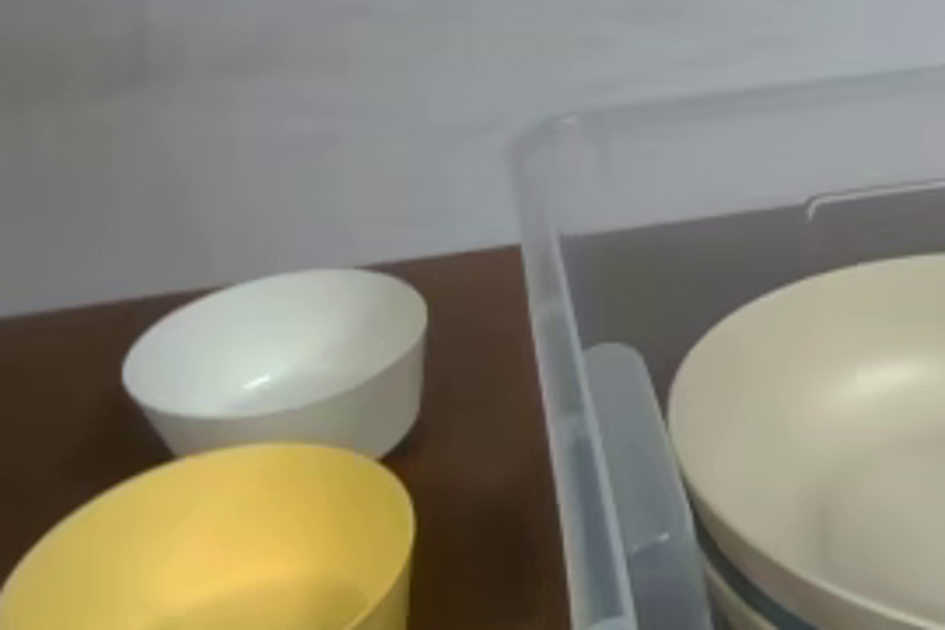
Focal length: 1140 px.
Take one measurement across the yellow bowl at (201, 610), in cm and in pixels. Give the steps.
Physical size: about 11.4 cm
Opposite edges: (3, 595), (405, 614)
Size in pixels = sqrt((405 - 3)^2 + (614 - 595)^2) = 402 px
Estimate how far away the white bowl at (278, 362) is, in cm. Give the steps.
Physical size: about 12.1 cm
Opposite edges: (127, 359), (421, 364)
Size in pixels = sqrt((421 - 127)^2 + (364 - 359)^2) = 294 px
Depth = focal length * physical size / size in pixels = 1140 * 12.1 / 294 = 46.9 cm
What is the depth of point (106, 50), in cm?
56.4
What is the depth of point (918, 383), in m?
0.386
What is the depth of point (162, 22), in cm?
56.2
